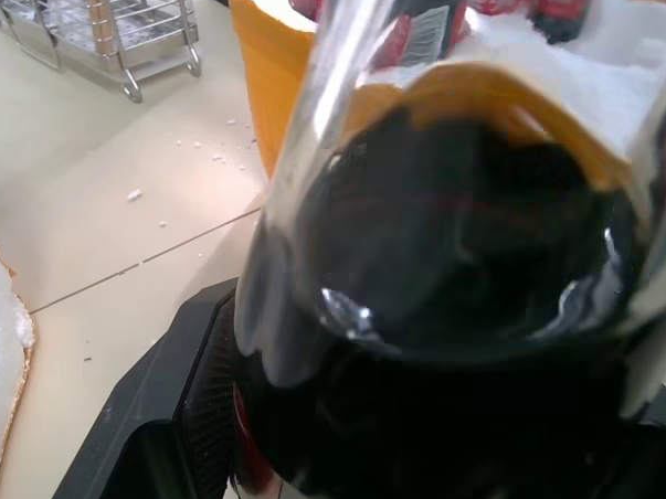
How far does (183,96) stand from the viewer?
31.9 cm

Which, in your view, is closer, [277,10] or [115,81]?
[277,10]

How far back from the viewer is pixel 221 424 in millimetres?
66

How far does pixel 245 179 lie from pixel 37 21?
9.16 inches

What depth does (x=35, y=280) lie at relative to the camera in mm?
198

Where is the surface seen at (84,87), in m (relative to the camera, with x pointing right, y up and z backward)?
(-0.183, 0.120, -0.321)

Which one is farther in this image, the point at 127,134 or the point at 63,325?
the point at 127,134

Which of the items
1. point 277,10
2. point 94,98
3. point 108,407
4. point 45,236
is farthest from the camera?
point 94,98

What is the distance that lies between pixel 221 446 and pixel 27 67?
39.0 centimetres

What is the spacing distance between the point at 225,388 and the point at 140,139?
255mm

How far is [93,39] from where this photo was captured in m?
0.31

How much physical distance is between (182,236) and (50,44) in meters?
0.24

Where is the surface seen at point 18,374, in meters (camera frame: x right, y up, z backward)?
(-0.122, -0.049, -0.165)

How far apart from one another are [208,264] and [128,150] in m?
0.11

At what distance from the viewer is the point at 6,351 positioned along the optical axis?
0.560 feet

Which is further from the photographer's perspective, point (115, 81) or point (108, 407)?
point (115, 81)

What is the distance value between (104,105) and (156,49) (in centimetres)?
6.2

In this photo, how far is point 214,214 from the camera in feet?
0.78

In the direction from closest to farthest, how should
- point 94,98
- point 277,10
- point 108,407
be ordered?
point 108,407 < point 277,10 < point 94,98

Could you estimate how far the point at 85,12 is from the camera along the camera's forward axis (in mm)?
320

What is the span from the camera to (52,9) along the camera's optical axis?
323 millimetres

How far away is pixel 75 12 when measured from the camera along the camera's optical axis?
1.049 feet

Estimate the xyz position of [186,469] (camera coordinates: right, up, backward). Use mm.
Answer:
(-21, -31, -60)
